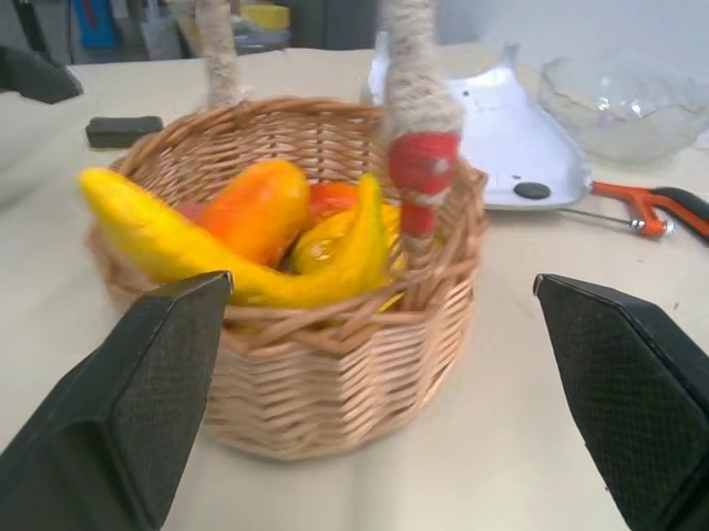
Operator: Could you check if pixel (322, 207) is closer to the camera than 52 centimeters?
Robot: Yes.
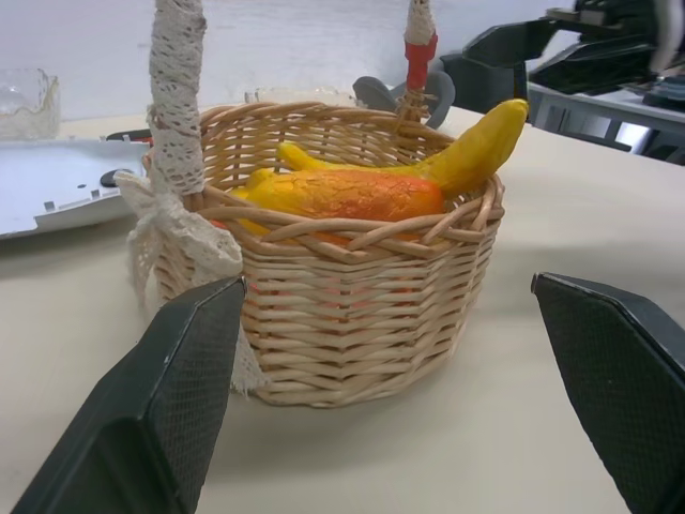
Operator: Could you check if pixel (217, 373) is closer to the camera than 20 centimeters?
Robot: Yes.
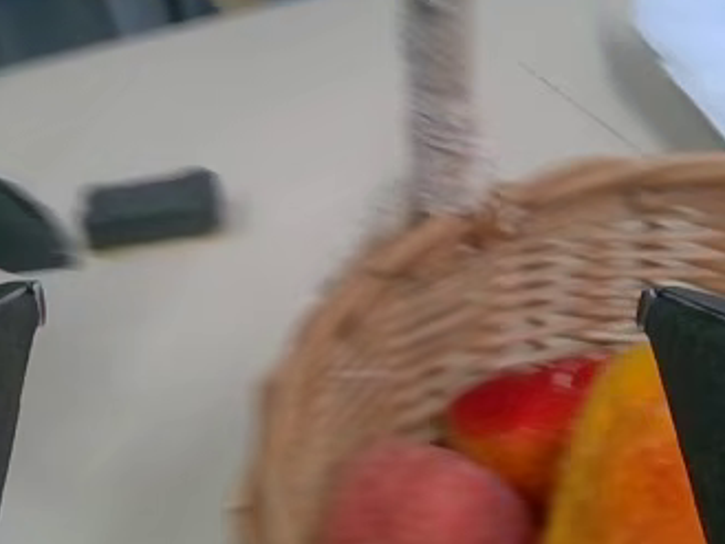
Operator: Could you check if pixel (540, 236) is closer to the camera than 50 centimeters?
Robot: Yes.
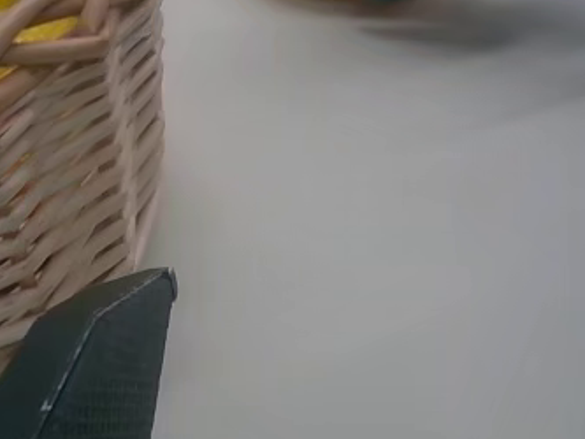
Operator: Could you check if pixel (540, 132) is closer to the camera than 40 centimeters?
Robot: Yes.
